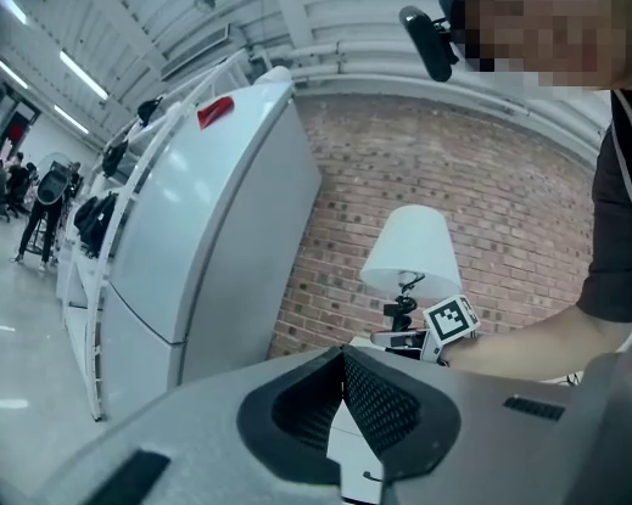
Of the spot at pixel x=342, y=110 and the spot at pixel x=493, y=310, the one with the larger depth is the spot at pixel x=342, y=110.
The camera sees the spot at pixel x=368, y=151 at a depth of 105 cm.
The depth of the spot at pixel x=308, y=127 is 126 cm.
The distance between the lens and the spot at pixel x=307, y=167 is 80 cm.
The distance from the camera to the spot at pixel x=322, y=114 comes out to 127 cm.
